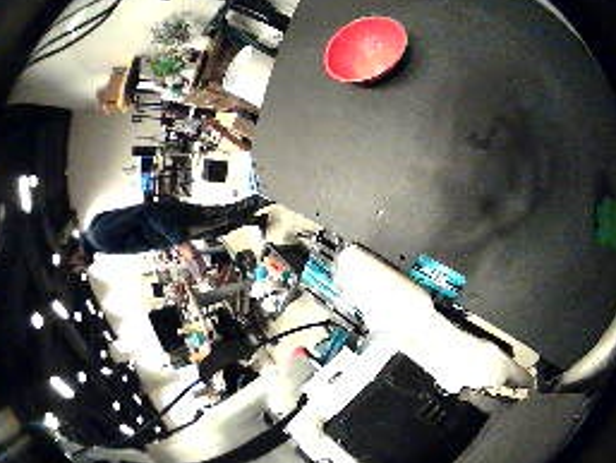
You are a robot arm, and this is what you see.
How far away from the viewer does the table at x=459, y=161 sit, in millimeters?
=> I'd say 221 mm.
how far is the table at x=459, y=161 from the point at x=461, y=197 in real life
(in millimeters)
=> The distance is about 55 mm.
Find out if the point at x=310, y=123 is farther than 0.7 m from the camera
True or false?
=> False
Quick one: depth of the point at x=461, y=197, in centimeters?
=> It's about 22.7 cm away.
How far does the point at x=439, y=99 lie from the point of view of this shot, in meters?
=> Depth: 0.218 m.
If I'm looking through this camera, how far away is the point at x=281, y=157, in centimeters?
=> Somewhere near 46.6 cm.
